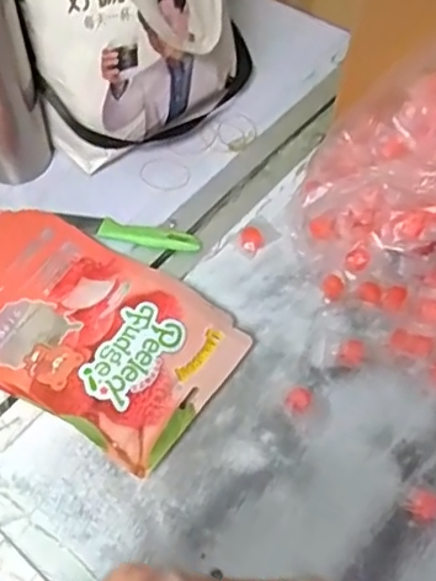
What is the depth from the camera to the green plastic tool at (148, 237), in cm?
68.8
